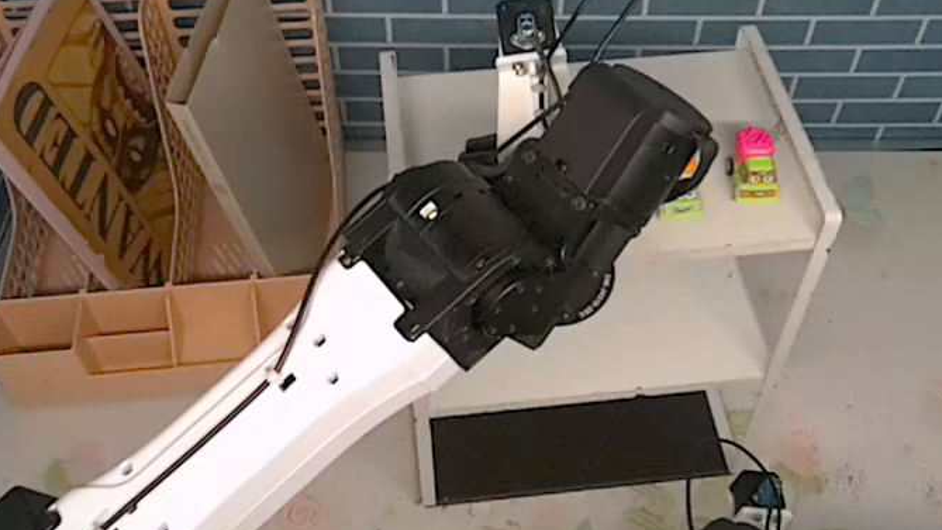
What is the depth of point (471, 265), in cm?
43.7
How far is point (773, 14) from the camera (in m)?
1.127
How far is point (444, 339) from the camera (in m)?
0.445
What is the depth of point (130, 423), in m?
1.002
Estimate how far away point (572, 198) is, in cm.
47.5
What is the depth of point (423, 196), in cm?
46.0
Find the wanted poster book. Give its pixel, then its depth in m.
(72, 107), 0.945 m
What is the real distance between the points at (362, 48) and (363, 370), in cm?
77.5
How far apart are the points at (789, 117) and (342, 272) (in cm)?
41.3
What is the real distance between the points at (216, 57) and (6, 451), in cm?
43.3
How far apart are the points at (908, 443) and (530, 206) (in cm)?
66.6
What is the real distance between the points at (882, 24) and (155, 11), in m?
0.771
